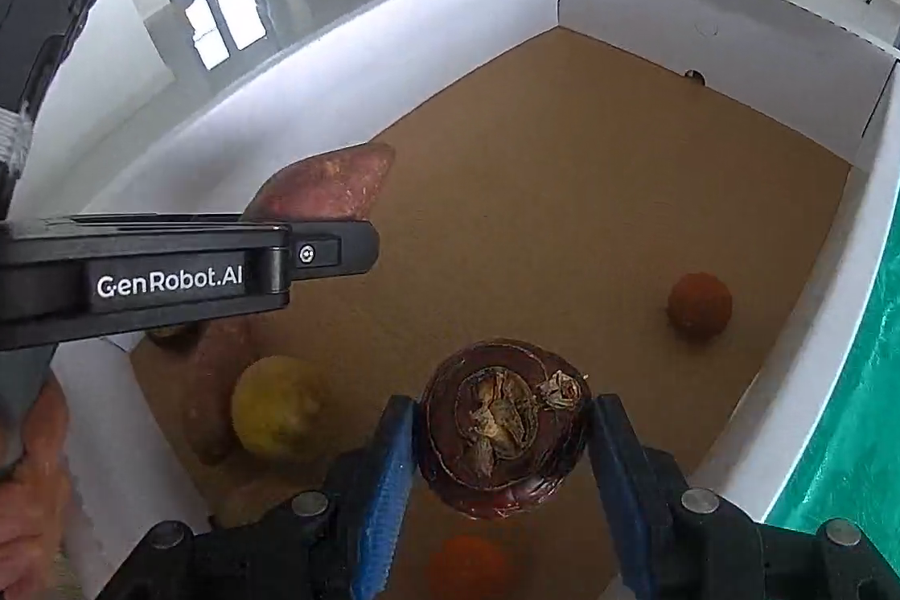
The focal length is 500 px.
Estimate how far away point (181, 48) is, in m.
1.842
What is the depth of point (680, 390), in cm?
21.9
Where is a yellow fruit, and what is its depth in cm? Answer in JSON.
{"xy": [276, 406], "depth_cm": 18.5}
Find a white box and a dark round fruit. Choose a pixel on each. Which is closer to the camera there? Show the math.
White box: pixel (888, 179), depth ≈ 16.2 cm
Dark round fruit: pixel (503, 428), depth ≈ 10.5 cm
Comparison: 10.5 < 16.2
Closer: dark round fruit
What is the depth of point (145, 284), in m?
0.068
